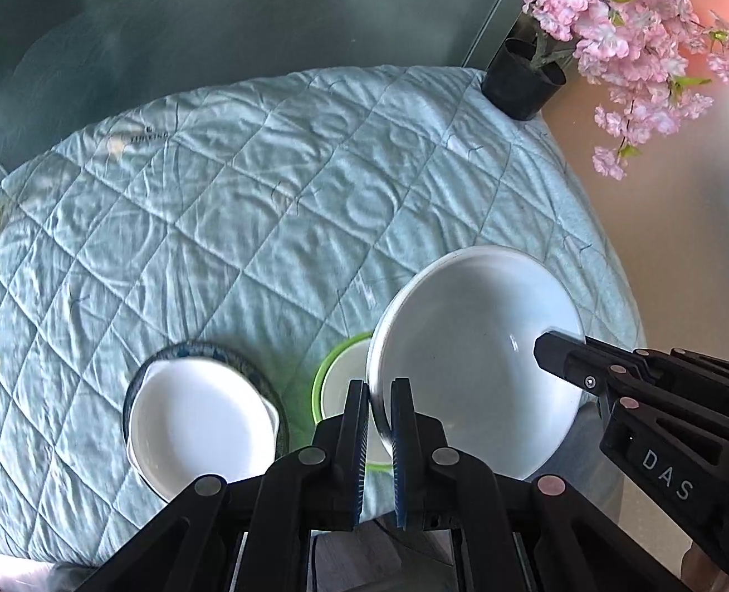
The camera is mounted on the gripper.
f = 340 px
Operator: From where this photo was taken, how far away is pixel 427,121? No need to be exact.
Robot: ~45 cm
Operator: Give me the depth of pixel 610,192. No need to be exact.
Robot: ~46 cm
Operator: Determine the distance from pixel 483,366 to pixel 654,427. No need to be exact.
Robot: ~9 cm
Operator: How far from the camera would you say pixel 483,366 is? No need to be exact.
Robot: ~16 cm
Operator: Distance, pixel 143,476 to pixel 196,267? No need to be exact.
Robot: ~22 cm
Operator: I'd like the distance from the camera to pixel 654,427. No need to be exact.
Robot: ~6 cm
